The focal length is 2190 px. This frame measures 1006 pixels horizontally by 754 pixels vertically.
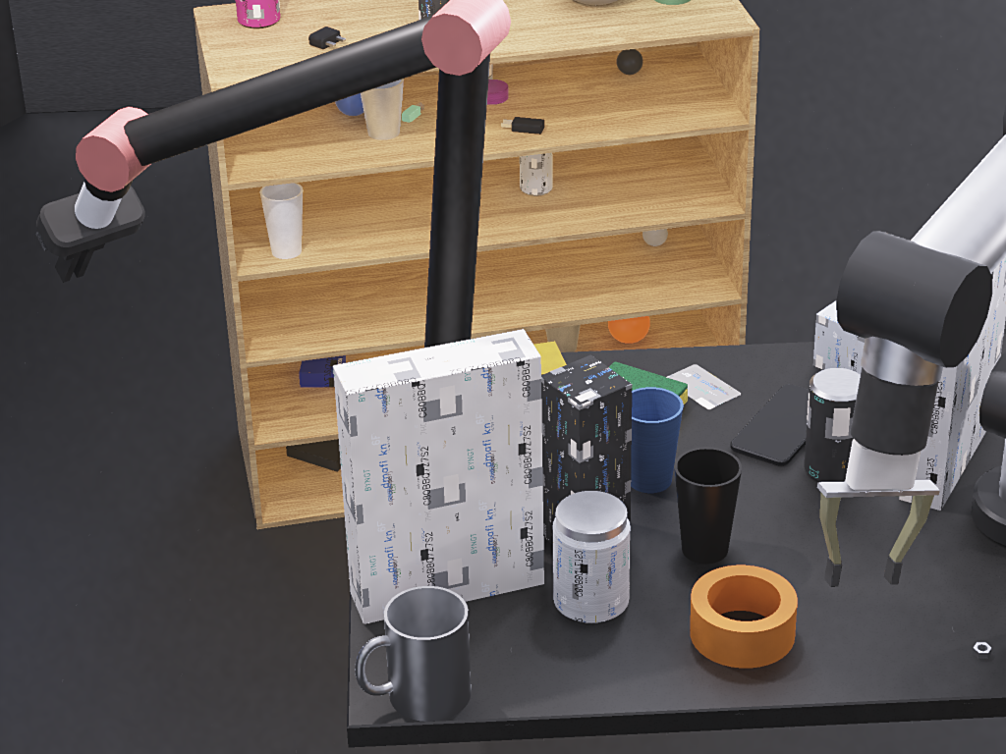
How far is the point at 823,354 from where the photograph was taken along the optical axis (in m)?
2.71

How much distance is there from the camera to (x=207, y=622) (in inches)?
134.34

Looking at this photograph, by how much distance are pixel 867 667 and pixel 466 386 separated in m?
0.51

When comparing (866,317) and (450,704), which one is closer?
(866,317)

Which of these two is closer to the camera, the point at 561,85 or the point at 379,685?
the point at 379,685

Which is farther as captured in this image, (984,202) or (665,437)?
(665,437)

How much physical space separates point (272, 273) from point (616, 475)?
1126 mm

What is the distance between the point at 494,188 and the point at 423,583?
134.5 cm

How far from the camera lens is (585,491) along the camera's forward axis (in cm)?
231.3

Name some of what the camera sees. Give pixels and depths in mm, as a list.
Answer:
- nut (981,650): 2273 mm
- cup (706,502): 2346 mm

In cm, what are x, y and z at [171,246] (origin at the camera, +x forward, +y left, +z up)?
(439.4, 66.4, 26.1)

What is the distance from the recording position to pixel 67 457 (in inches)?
149.35

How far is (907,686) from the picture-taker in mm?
2229

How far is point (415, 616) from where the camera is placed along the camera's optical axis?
87.65 inches

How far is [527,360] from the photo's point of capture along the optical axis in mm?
2214

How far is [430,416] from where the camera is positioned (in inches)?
87.12

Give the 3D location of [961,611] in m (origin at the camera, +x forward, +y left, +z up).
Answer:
(2.327, -0.486, -0.248)

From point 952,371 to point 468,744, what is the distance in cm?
110.2
